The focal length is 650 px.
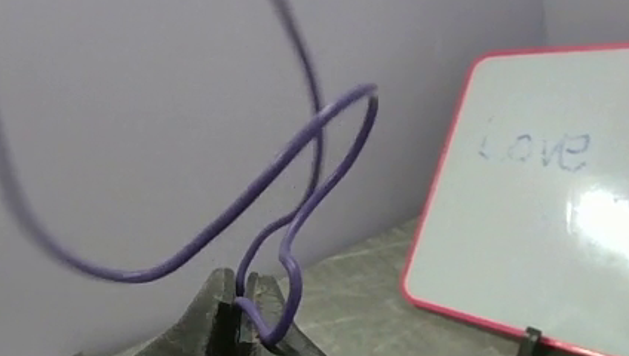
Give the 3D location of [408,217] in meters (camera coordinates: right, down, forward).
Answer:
(0.127, 0.055, 0.889)

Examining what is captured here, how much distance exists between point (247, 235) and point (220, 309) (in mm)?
703

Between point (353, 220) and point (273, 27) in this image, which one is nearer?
point (273, 27)

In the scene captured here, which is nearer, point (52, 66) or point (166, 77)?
point (52, 66)

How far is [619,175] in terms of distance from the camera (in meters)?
0.600

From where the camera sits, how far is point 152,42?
0.692 meters

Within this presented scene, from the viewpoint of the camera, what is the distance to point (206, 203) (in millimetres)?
774

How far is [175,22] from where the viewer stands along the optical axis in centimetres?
69.6

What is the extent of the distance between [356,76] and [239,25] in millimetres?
162

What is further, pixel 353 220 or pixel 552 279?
pixel 353 220

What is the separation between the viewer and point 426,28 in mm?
817

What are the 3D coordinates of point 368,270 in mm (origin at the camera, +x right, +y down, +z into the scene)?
(65, 115, 794)

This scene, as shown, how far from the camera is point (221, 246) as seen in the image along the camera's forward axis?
0.800m

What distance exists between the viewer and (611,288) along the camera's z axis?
566 mm

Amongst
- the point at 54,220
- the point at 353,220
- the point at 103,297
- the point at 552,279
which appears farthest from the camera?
the point at 353,220

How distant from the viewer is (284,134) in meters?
0.786

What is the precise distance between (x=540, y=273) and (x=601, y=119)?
0.159 meters

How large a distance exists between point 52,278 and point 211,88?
28.8 centimetres

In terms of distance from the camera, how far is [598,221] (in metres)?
0.597

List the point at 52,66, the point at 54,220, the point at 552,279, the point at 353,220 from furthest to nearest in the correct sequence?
1. the point at 353,220
2. the point at 54,220
3. the point at 52,66
4. the point at 552,279

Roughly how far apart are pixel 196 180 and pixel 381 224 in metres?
0.267

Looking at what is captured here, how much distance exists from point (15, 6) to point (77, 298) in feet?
1.107

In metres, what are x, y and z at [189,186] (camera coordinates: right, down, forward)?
(-0.150, 0.010, 0.759)
